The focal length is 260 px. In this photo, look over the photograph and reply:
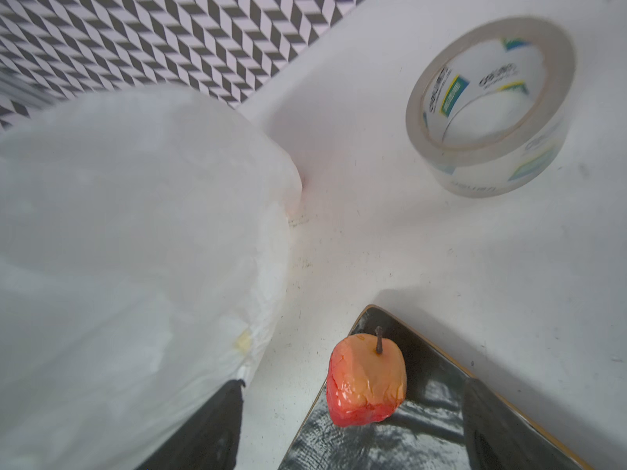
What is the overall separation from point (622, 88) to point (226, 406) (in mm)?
262

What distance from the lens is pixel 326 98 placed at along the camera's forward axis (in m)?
0.330

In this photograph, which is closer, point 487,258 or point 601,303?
point 601,303

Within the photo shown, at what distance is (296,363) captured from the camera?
0.258 metres

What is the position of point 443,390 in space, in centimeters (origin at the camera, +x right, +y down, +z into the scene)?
(8.4, 9.4, 16.6)

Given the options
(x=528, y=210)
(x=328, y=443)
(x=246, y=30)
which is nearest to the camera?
(x=528, y=210)

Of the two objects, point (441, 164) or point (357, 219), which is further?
point (357, 219)

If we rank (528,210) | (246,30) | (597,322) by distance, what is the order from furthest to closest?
(246,30)
(528,210)
(597,322)

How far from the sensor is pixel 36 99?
57.2 cm

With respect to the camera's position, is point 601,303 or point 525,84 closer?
point 601,303

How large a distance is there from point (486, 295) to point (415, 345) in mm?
57

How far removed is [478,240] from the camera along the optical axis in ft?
0.594

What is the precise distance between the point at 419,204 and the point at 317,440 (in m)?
0.200

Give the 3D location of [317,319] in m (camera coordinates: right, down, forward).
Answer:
(0.005, 0.076, 0.254)

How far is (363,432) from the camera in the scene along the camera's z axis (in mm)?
192

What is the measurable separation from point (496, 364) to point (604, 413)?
0.047 m

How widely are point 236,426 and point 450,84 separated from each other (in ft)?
0.759

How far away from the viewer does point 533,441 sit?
61mm

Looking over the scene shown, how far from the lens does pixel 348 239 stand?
25.3 cm

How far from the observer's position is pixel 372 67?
29.0cm

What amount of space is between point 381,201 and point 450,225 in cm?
6.4

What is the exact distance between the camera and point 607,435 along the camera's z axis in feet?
0.405

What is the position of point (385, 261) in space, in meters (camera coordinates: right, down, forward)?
(0.062, 0.021, 0.222)
